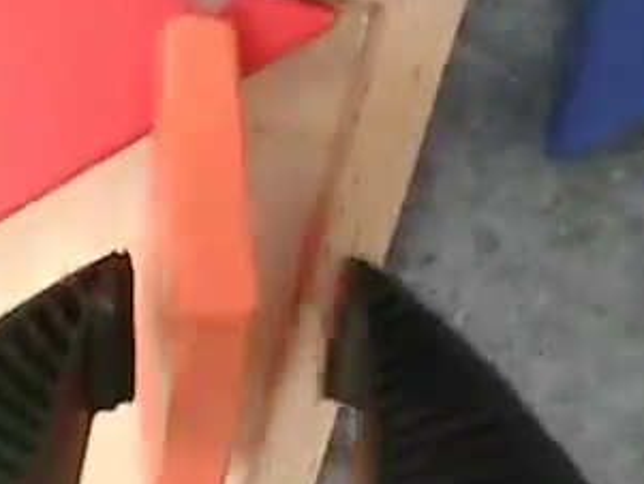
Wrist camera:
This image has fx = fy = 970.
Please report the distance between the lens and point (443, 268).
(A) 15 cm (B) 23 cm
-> A
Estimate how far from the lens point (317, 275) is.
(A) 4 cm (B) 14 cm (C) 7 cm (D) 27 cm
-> B
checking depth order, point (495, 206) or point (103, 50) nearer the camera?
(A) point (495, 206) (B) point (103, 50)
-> B
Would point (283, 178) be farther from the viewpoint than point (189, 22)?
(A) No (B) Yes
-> B
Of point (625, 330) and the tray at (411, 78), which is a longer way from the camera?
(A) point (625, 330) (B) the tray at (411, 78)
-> A
